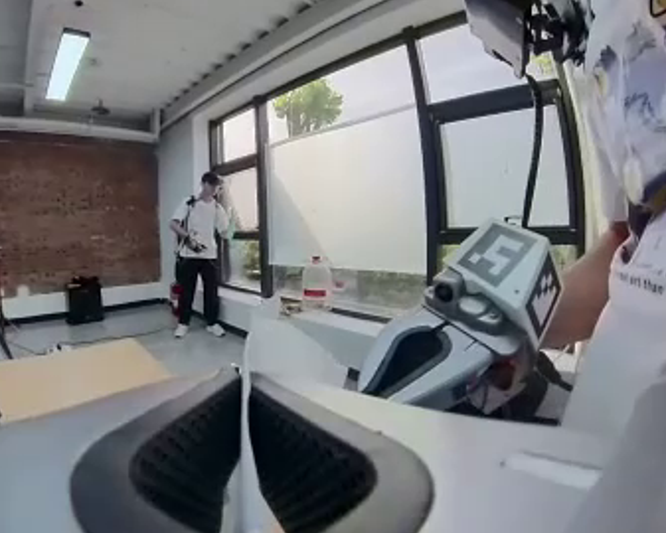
<question>In three-dimensional space, how far apart are the spot at pixel (x=364, y=299) and the spot at pixel (x=364, y=74)? Round it.</question>
<answer>about 186 centimetres</answer>
<question>I'd like to know which is nearer the camera: the spot at pixel (x=54, y=385) or the spot at pixel (x=364, y=299).</question>
<answer>the spot at pixel (x=54, y=385)</answer>
<question>State how much farther from the camera the spot at pixel (x=293, y=170) is than the spot at pixel (x=364, y=74). Round it.</question>
<answer>about 56 centimetres</answer>
<question>distance camera the spot at pixel (x=153, y=275)
Round it.</question>
<answer>about 383 centimetres</answer>
<question>Could you estimate how far the spot at pixel (x=297, y=267) is from the camera? Round it.</question>
<answer>about 293 centimetres</answer>
<question>Range to the spot at pixel (x=52, y=58)? Round it.</question>
<answer>about 151 centimetres</answer>
<question>How far are the spot at pixel (x=54, y=385) and the spot at pixel (x=52, y=58) from each other? Round it.</question>
<answer>about 302 centimetres</answer>
